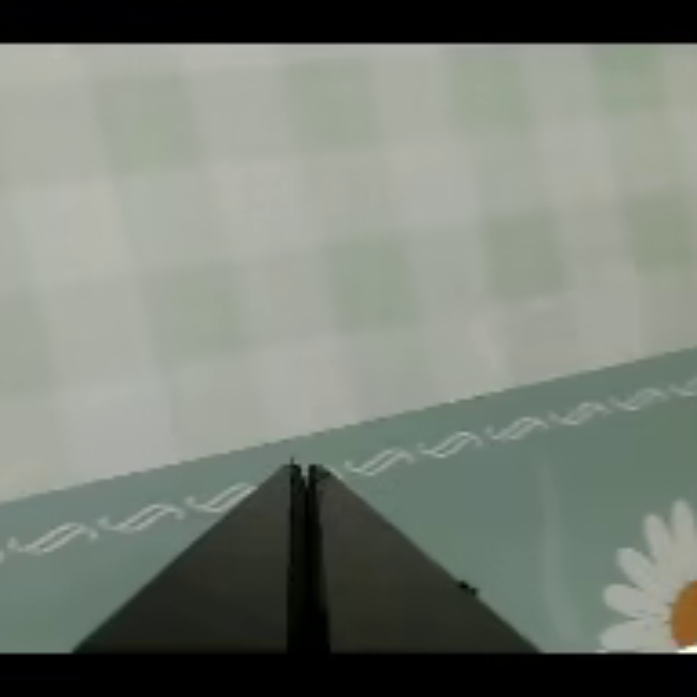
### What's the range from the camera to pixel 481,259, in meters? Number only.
0.400

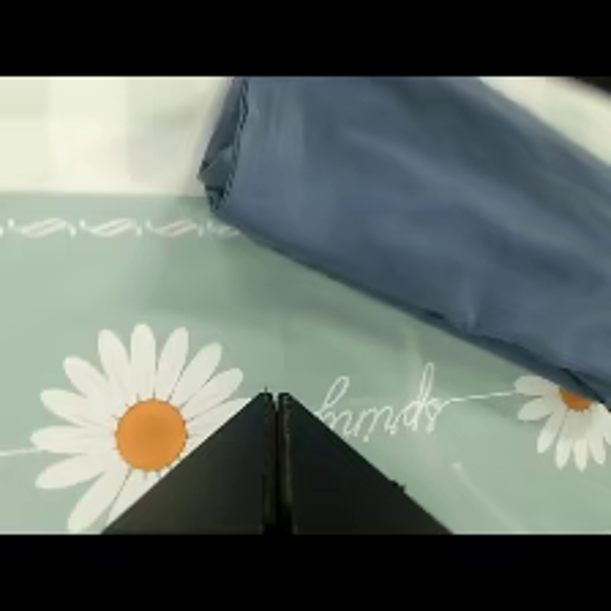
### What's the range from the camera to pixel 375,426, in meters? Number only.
0.402

